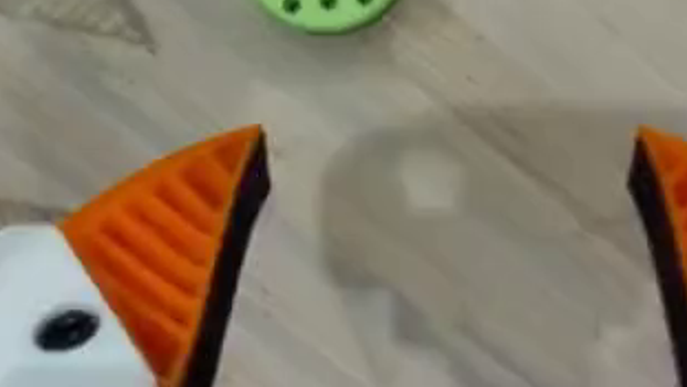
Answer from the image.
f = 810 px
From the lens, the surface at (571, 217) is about 44 centimetres away.
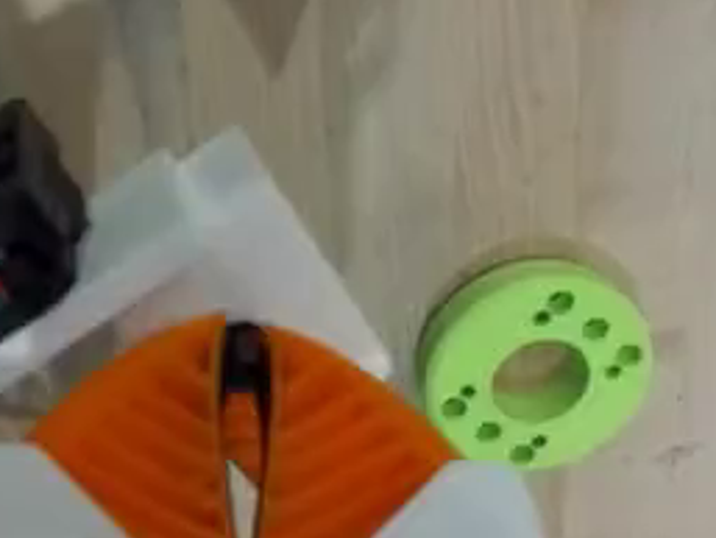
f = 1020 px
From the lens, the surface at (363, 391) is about 18 centimetres away.
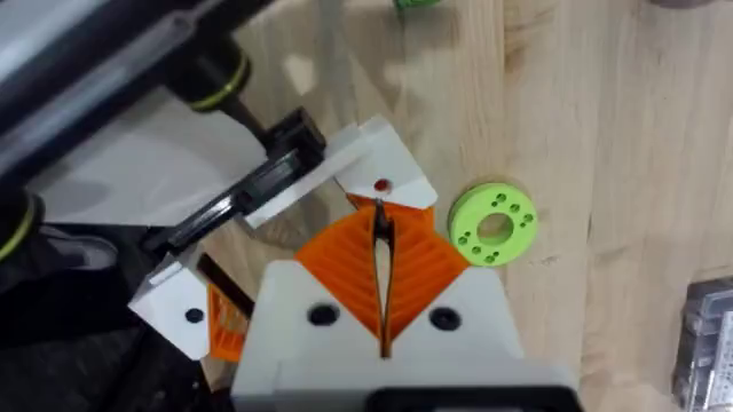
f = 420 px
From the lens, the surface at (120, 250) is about 146 centimetres away.
